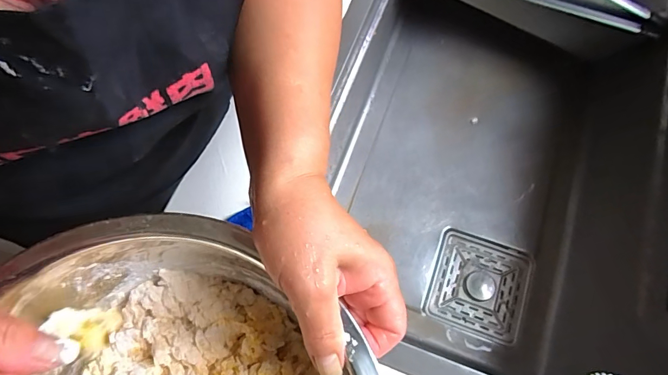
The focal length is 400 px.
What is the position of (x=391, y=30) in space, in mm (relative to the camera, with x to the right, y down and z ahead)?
(97, -266, 669)

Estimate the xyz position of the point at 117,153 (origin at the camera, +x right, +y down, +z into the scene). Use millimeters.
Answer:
(-151, -24, 276)

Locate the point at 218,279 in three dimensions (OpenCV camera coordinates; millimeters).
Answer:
(-88, 71, 304)

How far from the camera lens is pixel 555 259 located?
555mm

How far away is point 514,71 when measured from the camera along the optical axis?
67.4 cm

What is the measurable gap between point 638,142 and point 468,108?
23.1cm

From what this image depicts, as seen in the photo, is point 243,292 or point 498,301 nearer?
point 243,292

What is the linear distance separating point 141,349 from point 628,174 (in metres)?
0.57

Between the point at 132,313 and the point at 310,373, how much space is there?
0.14 meters

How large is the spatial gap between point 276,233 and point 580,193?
0.55 m

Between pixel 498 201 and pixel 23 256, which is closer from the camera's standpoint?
pixel 23 256

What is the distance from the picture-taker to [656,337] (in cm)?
36.2

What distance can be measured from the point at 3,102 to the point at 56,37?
0.157ft

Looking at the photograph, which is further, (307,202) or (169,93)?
(169,93)

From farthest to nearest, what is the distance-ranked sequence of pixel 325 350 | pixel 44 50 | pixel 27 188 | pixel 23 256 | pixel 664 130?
1. pixel 664 130
2. pixel 27 188
3. pixel 23 256
4. pixel 325 350
5. pixel 44 50

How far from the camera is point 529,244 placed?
0.58 metres

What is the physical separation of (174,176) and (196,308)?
123 mm

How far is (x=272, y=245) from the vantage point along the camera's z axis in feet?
0.67

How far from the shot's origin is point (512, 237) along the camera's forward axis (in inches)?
22.85

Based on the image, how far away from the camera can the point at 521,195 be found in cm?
62.1

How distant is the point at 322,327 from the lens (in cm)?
20.3

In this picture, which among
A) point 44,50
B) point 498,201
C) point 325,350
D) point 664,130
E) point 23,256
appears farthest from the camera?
point 498,201

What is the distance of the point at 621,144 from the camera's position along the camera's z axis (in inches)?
21.04
